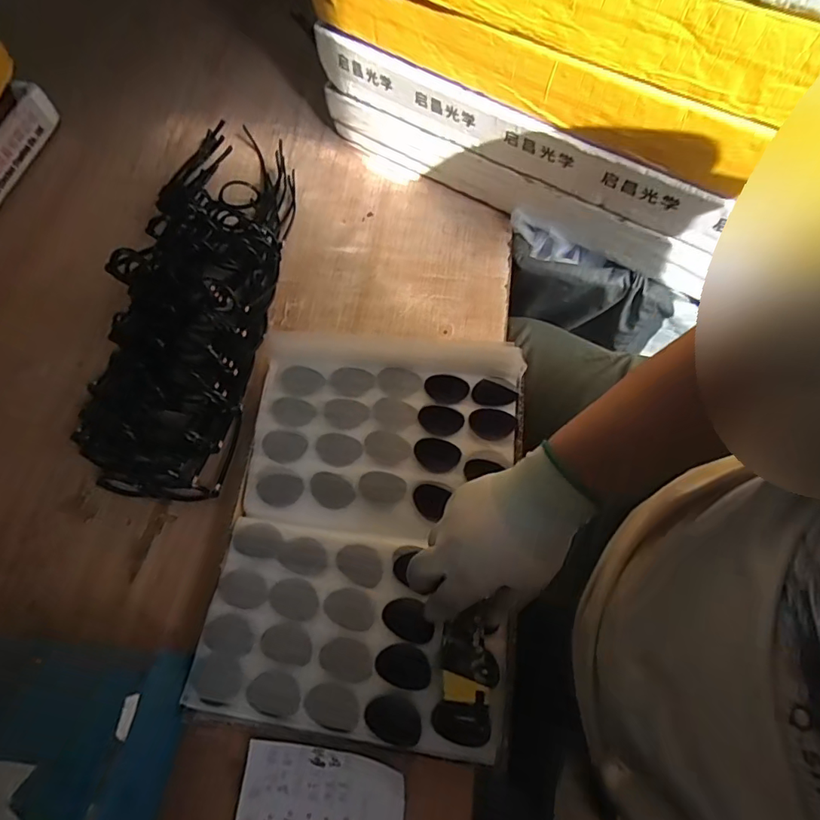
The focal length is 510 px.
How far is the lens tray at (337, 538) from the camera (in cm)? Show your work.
Endpoints: (351, 337), (351, 741)
Physical size ≈ 40.0 cm
Size in the image = 741 - 337 = 404 px
Depth = focal length × physical size / size in the image = 510 × 40.0 / 404 = 50.5 cm
